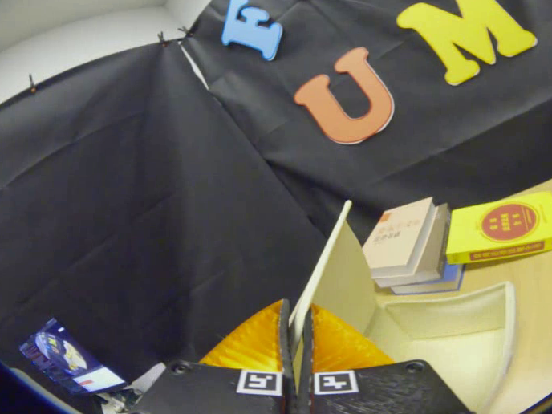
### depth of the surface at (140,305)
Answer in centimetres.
72 cm.

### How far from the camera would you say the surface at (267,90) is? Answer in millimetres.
923 mm.

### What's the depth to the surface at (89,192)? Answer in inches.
28 in.

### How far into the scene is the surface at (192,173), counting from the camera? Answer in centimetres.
90 cm.

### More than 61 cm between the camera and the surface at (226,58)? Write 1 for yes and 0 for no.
1

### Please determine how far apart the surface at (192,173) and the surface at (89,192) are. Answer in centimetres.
39 cm.

